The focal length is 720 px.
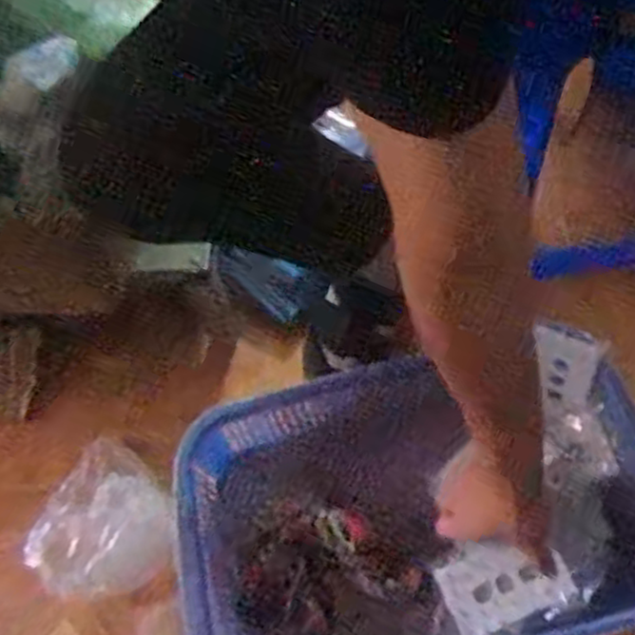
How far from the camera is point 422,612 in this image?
2.397 ft

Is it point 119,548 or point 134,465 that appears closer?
point 119,548

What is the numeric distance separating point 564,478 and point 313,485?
0.838 feet

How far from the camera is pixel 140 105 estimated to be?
621 millimetres

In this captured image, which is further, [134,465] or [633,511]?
[134,465]

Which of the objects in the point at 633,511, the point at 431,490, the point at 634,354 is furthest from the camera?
the point at 634,354

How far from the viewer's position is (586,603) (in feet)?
2.235

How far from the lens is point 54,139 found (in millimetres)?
538

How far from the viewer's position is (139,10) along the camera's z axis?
0.588 m

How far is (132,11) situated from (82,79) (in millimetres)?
83

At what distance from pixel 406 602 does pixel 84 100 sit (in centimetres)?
54.7

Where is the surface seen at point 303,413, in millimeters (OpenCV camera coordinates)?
(-13, 101, 795)

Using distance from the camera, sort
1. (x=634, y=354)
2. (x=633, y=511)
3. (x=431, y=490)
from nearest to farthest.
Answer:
(x=633, y=511), (x=431, y=490), (x=634, y=354)

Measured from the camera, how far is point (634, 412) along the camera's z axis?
2.389ft

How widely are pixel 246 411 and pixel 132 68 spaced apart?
367 millimetres

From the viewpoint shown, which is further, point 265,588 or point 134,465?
point 134,465

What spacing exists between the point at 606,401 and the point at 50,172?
0.567 meters

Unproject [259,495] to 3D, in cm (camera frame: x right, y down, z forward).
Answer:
(-5.8, 18.3, 77.7)

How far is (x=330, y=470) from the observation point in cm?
77.5

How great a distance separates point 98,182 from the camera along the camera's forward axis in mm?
609

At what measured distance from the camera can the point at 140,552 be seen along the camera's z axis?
0.755 m

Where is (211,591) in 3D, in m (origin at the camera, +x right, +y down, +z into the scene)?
(-0.098, 0.256, 0.713)

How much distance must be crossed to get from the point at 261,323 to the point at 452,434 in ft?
0.873
